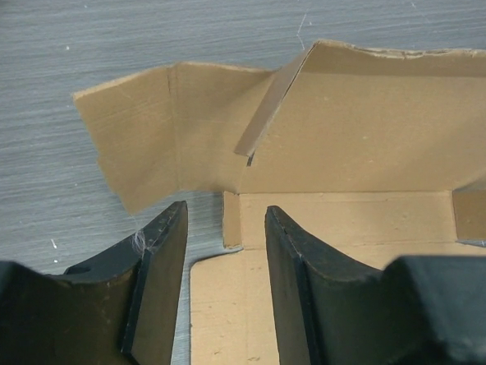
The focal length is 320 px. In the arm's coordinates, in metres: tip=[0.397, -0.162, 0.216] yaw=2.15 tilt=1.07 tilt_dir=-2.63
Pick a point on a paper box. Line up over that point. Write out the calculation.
Paper box: at (367, 141)
Spot straight below the gripper: (203, 218)
Gap right in the image ≈ 0.128 m
Gap up in the image ≈ 0.059 m
Image right, in the arm's axes = (cos(yaw), sin(yaw)) = (cos(2.15), sin(2.15)) = (-0.547, 0.837)
Image up, in the arm's axes = (-sin(yaw), cos(yaw)) = (-0.837, -0.547)
Move = gap right · image right + gap up · image up = 0.128 · (-0.547, 0.837) + 0.059 · (-0.837, -0.547) = (-0.119, 0.075) m
Goal = tip + move = (0.397, -0.162) + (-0.119, 0.075) = (0.278, -0.087) m
Length of the move = √((-0.119)² + 0.075²) = 0.141 m
Lined up to begin with (within 0.02 m)? 0.141 ≥ 0.02, so no
